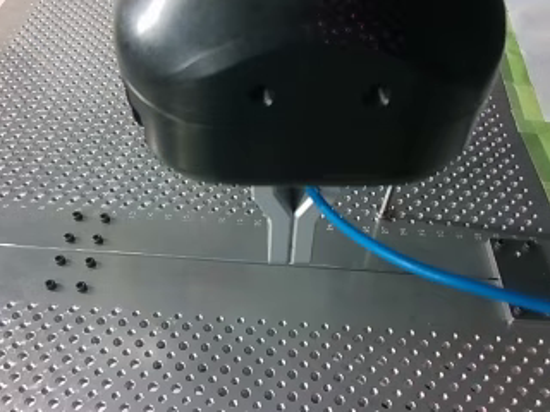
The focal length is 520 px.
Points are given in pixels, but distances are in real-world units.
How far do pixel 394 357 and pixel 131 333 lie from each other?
242mm

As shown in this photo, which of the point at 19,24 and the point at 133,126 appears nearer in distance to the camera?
the point at 133,126

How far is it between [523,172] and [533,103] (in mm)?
151

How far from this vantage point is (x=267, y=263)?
0.54m

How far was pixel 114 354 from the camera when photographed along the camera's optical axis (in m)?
0.46

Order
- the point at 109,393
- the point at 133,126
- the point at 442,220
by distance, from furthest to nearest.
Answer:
the point at 133,126
the point at 442,220
the point at 109,393

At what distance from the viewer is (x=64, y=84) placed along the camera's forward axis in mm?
727

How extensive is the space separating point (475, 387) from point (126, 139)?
18.80 inches

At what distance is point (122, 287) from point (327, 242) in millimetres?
217

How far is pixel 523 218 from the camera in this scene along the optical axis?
0.60 m

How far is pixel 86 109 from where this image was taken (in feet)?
2.27

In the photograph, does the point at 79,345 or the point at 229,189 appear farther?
the point at 229,189

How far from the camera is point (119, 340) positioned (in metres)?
0.47

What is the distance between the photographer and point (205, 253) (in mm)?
542

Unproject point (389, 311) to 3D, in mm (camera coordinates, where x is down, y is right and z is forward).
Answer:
(102, 110, 508)

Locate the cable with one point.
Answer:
(416, 266)

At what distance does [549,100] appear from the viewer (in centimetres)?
76.1

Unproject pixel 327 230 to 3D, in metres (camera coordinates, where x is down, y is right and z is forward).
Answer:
(0.027, 0.057, 0.574)
